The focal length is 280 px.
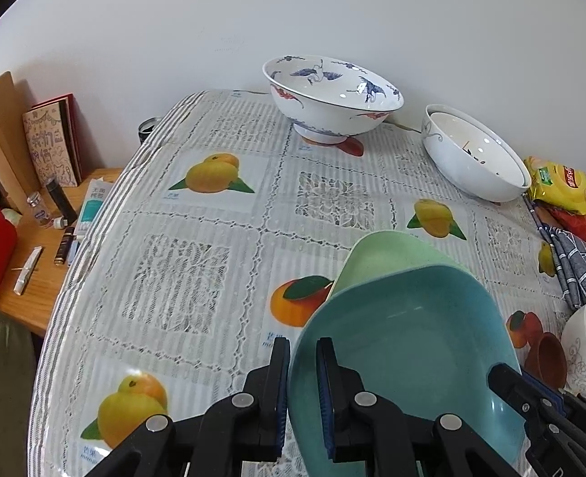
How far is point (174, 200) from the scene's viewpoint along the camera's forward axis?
25.6cm

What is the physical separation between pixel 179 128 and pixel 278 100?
0.451 ft

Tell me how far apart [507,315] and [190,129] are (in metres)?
0.443

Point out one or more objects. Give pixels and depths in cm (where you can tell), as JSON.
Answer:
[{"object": "light green square plate", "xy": [392, 255], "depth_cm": 20.1}, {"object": "teal square plate", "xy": [406, 350], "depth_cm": 13.4}, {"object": "wooden side table", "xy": [57, 232]}]

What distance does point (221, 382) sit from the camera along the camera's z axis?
167 mm

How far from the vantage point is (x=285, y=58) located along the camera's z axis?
0.336 metres

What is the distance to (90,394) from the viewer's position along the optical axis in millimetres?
140

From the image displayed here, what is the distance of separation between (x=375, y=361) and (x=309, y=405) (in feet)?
0.142

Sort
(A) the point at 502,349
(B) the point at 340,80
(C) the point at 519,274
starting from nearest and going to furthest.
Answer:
1. (A) the point at 502,349
2. (C) the point at 519,274
3. (B) the point at 340,80

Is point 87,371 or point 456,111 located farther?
point 456,111

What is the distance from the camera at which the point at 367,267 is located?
0.199 meters

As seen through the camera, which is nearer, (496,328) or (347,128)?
(496,328)

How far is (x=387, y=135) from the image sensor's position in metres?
0.399

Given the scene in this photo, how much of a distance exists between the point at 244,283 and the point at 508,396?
20.3 cm

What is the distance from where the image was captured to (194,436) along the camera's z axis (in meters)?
0.061

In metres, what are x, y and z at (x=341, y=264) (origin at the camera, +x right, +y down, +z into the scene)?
(0.042, 0.022, 0.238)

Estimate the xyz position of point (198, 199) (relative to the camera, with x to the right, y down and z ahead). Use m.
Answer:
(-0.091, -0.039, 0.260)

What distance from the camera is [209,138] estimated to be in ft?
1.062
